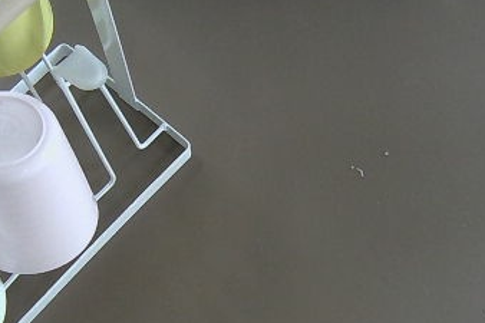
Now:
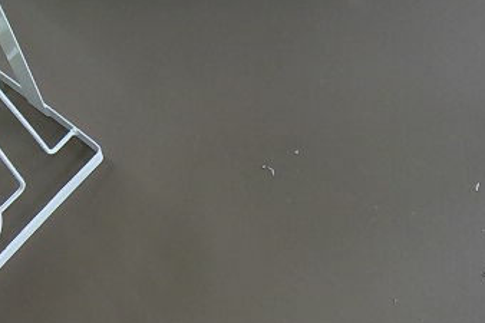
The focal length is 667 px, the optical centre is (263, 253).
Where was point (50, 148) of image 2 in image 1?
[141, 142]
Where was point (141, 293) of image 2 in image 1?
[226, 292]
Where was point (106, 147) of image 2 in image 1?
[195, 143]
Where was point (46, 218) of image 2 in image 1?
[134, 213]
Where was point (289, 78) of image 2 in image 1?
[380, 77]
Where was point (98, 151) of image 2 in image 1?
[187, 147]
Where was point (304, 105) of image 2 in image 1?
[396, 105]
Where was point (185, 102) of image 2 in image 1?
[275, 100]
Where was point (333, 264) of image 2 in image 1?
[422, 270]
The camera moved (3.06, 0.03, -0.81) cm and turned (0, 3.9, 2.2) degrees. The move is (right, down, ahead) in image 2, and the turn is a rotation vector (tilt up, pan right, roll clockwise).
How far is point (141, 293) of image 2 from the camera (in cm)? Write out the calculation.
Same point in image 1: (226, 292)
Lens distortion: small
Corrected for the turn = (226, 292) rotated by (0, -3.9, -2.2) degrees = (182, 295)
Parallax in x = 182 − 141 = 41 px
Pixels from centre = 182 − 263 = -81 px
Depth = (focal length × move right − pixels from centre × move ahead) / parallax = (667 × 3.06 − (-81) × (-0.81)) / 41 = (2041.02 − 65.61) / 41 = 1975.41 / 41 = 48.2 cm
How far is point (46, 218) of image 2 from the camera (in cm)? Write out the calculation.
Same point in image 1: (134, 213)
Lens distortion: small
Corrected for the turn = (134, 213) rotated by (0, -3.9, -2.2) degrees = (85, 218)
Parallax in x = 85 − 46 = 39 px
Pixels from centre = 85 − 263 = -178 px
Depth = (focal length × move right − pixels from centre × move ahead) / parallax = (667 × 3.06 − (-178) × (-0.81)) / 39 = (2041.02 − 144.18) / 39 = 1896.84 / 39 = 48.6 cm
